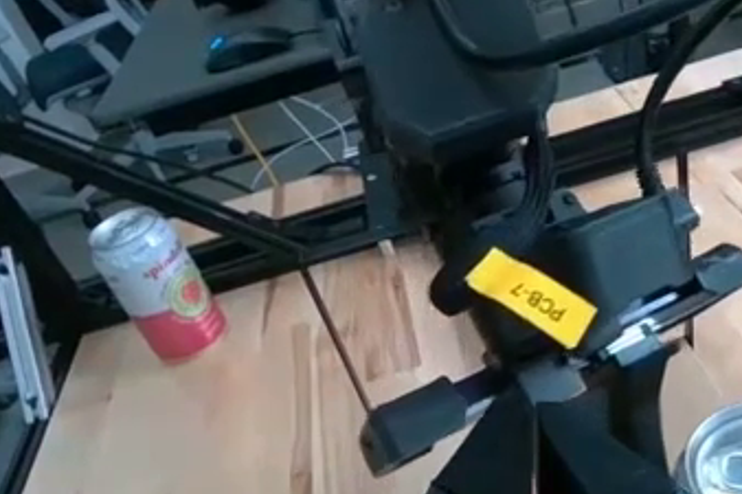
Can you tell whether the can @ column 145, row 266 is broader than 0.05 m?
yes
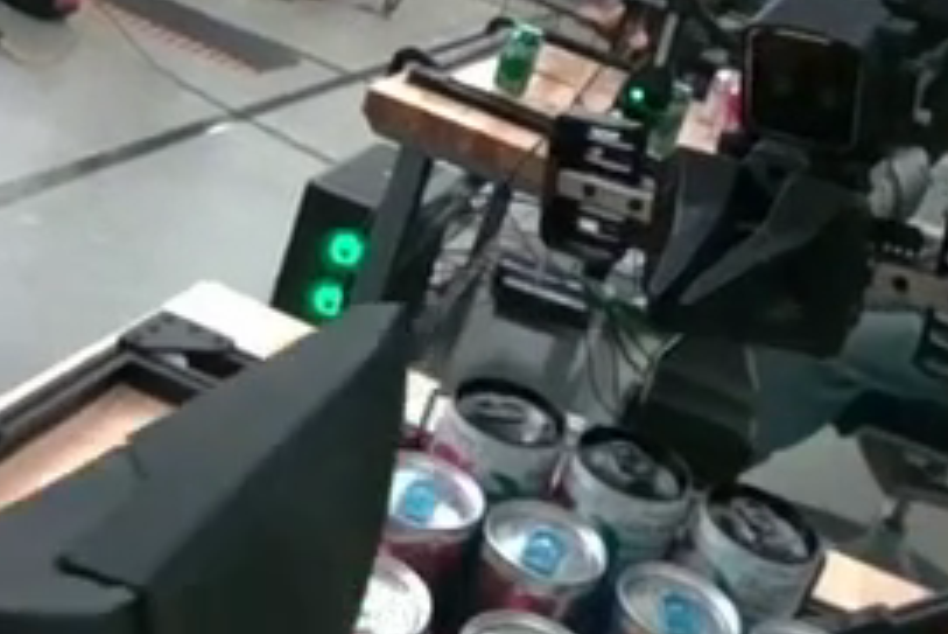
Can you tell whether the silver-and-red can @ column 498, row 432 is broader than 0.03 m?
yes
